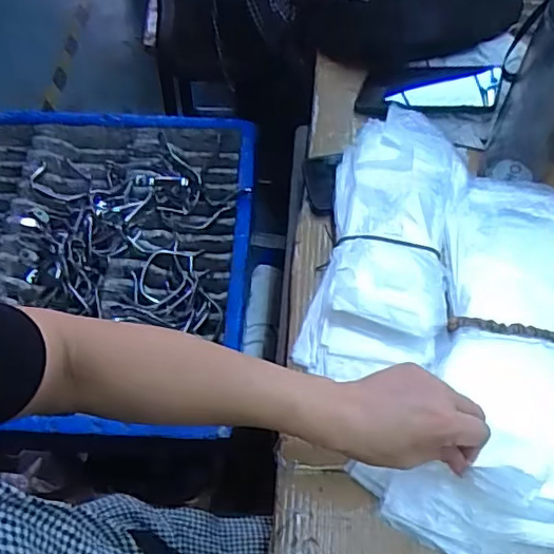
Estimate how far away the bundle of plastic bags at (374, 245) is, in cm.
59.1
